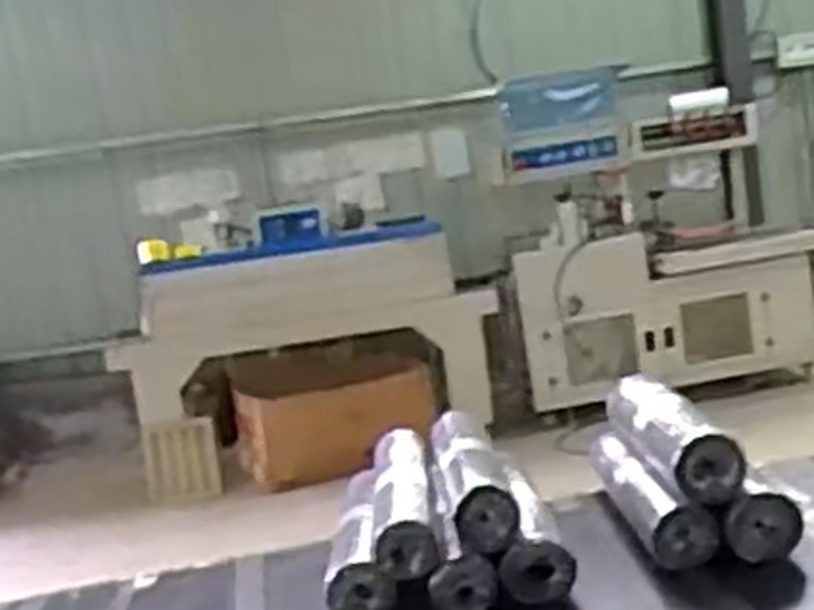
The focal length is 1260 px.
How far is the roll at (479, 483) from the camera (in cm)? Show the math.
Edges: (447, 411), (500, 554)
True size: about 22.2 cm
Size in pixels = sqrt((500 - 447)^2 + (554 - 411)^2) = 153 px
Distance from the camera = focal length * true size / size in pixels = 1260 * 22.2 / 153 = 182.8 cm
